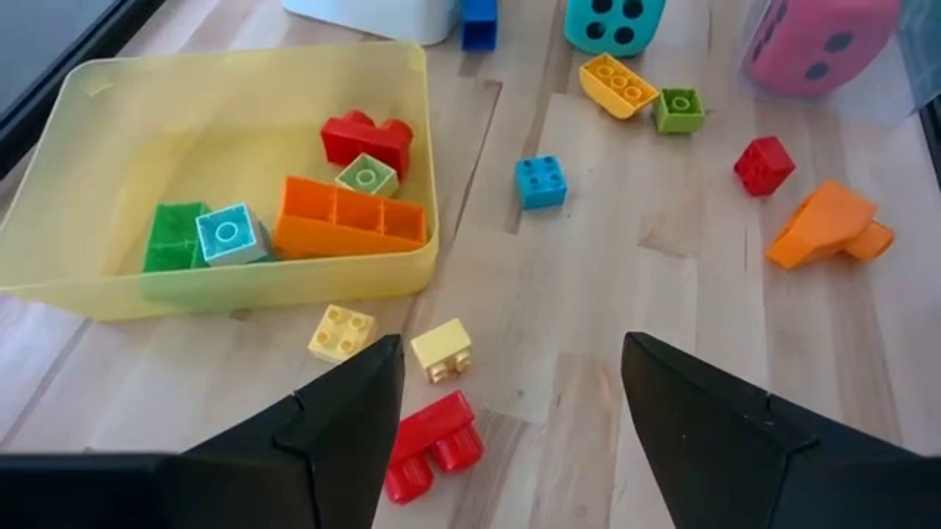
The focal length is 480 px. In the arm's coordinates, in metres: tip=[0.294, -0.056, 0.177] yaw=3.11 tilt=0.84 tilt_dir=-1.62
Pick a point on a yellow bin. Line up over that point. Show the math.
Yellow bin: pixel (88, 132)
Where the gripper would land: (485, 457)
Offset right in the picture: about -0.302 m
Offset up in the picture: about 0.226 m
Picture right, in the arm's axes = (cos(yaw), sin(yaw)) = (cos(3.11), sin(3.11)) = (-1.000, 0.032)
Picture up, in the arm's axes = (-sin(yaw), cos(yaw)) = (-0.032, -1.000)
Move = offset right * picture right + offset up * picture up = -0.302 * (-1.000, 0.032) + 0.226 * (-0.032, -1.000) = (0.295, -0.236) m
Target = tip + move = (0.294, -0.056) + (0.295, -0.236) = (0.589, -0.292) m
Length of the move = sqrt(0.295^2 + (-0.236)^2) = 0.378 m
Lined up to begin with (within 0.02 m)? 0.378 >= 0.02, so no
